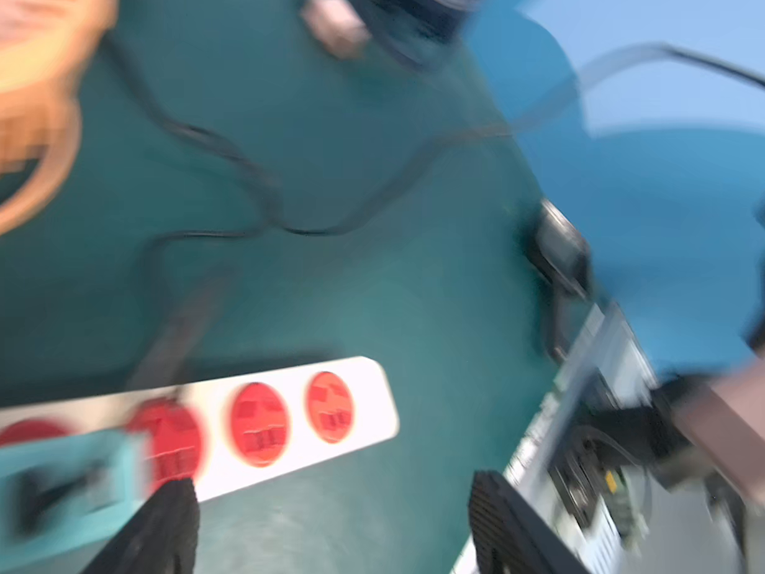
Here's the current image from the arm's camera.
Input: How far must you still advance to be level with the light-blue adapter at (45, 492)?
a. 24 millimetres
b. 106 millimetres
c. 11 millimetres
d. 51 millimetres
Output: a
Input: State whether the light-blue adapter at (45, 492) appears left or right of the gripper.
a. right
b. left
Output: b
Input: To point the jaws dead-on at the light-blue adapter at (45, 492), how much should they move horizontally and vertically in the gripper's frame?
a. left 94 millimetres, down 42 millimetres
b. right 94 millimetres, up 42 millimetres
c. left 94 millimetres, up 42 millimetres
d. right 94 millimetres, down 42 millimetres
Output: a
